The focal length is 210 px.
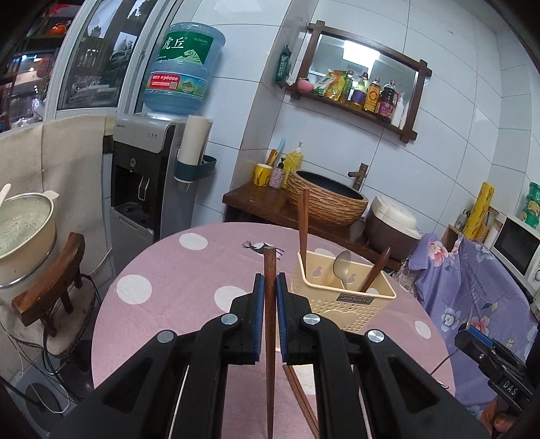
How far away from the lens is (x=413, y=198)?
3.351ft

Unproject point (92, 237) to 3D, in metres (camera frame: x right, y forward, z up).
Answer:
(-0.811, 0.684, -0.050)

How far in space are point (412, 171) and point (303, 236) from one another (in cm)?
111.1

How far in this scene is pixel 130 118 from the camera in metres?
0.559

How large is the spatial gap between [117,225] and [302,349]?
97.7 cm

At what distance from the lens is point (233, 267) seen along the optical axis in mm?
438

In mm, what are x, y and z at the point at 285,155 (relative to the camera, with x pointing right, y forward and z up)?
(86, 1139, 409)

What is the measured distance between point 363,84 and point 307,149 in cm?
50.4

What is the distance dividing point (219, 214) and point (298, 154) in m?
0.527

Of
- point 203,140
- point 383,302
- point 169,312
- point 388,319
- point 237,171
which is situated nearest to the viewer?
point 383,302

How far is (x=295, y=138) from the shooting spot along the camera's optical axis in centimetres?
109.4

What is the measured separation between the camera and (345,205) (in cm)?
74.8

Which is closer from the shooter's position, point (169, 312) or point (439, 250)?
point (169, 312)

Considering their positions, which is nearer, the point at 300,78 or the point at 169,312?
the point at 169,312

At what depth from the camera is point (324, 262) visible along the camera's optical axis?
28.4cm

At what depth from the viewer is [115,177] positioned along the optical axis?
0.671 meters

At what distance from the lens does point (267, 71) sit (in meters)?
0.671

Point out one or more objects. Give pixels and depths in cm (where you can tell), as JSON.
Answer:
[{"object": "purple flowered cloth", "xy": [473, 287]}, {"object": "metal spoon", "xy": [341, 267], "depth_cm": 26.6}, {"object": "cream utensil caddy", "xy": [351, 301], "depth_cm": 22.8}, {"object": "dark wooden spoon", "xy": [376, 270], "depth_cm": 27.9}, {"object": "single brown wooden chopstick", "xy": [270, 324], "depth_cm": 12.1}, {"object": "wooden stool", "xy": [51, 287]}]
